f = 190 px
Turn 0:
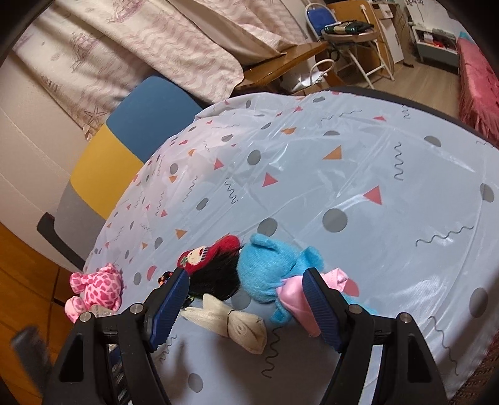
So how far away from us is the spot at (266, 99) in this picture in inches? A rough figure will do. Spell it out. nineteen inches
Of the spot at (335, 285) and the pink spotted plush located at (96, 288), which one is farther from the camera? the pink spotted plush located at (96, 288)
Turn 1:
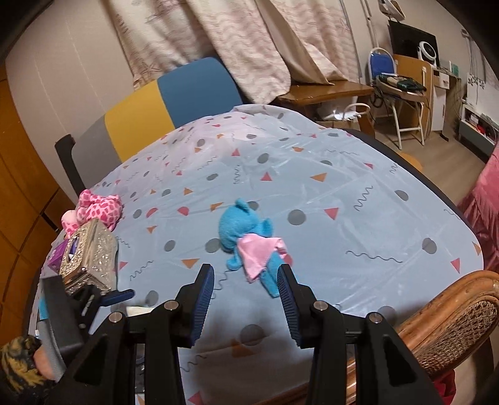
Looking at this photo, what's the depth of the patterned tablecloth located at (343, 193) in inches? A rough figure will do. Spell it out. twelve inches
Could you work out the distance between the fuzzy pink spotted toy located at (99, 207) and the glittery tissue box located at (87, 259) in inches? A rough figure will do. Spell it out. eight inches
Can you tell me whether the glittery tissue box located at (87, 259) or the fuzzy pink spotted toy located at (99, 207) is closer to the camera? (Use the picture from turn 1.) the glittery tissue box
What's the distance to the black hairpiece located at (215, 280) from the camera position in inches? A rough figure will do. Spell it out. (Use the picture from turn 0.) nine inches
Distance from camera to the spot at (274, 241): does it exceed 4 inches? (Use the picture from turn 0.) yes
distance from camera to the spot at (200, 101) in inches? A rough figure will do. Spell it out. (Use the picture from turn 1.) thirty-two inches
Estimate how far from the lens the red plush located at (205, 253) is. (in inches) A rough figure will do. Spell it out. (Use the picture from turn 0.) ten inches
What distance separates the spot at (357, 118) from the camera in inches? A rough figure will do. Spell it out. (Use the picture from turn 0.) ten inches
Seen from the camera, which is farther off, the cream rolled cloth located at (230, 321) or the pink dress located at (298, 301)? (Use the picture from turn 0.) the cream rolled cloth
